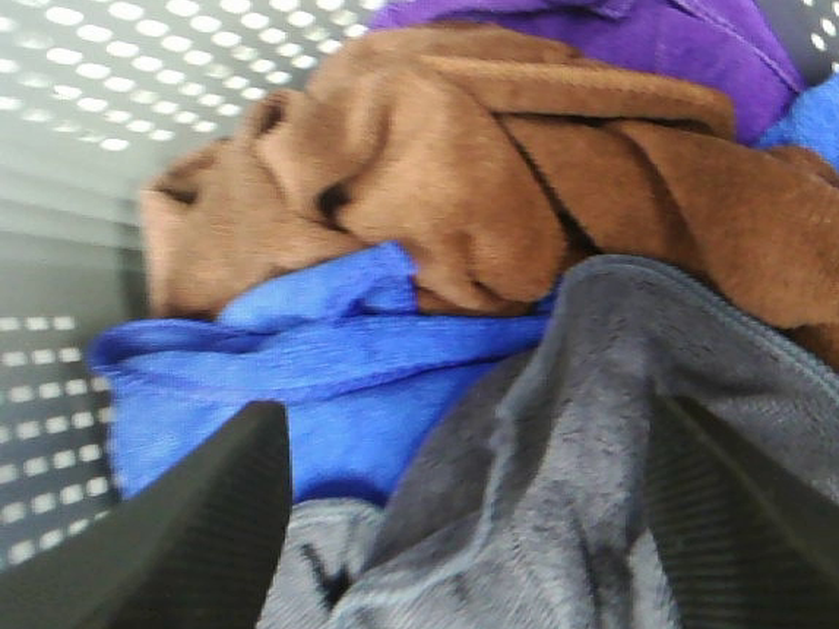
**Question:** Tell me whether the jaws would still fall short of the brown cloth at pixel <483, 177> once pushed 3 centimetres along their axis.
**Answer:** yes

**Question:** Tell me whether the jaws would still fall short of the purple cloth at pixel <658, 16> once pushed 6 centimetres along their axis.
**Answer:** yes

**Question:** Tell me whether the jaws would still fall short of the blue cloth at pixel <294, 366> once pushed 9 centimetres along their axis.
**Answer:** no

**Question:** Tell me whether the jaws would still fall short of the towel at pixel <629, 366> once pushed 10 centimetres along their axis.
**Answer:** no

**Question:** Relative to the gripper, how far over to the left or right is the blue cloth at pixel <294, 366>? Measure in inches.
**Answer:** left by 1.7 inches

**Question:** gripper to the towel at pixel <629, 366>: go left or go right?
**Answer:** right

